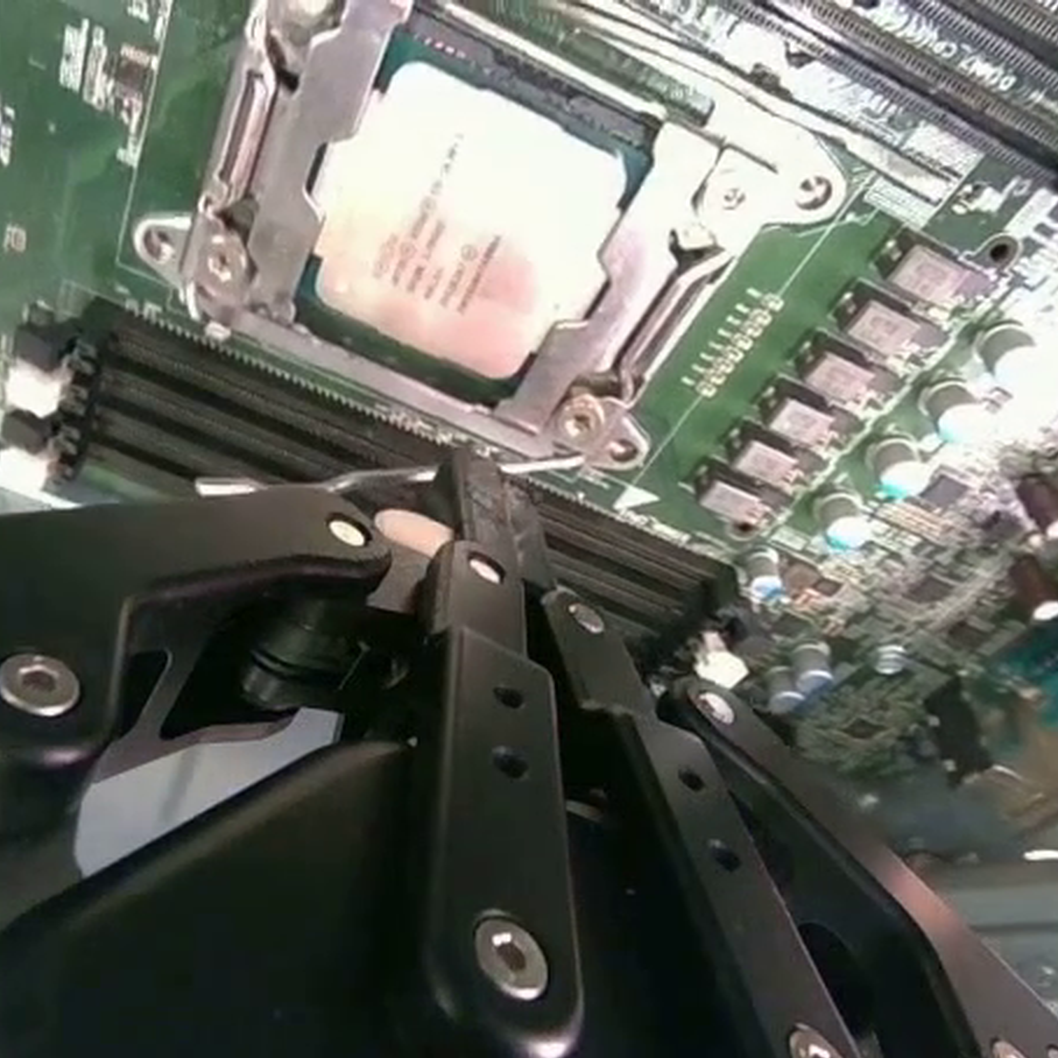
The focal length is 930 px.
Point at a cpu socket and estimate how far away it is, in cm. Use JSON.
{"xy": [446, 220], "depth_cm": 14.8}
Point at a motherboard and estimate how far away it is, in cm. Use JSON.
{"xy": [798, 273], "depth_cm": 15.5}
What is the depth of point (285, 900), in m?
0.067
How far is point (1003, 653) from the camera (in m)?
0.206
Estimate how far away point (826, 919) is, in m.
0.098
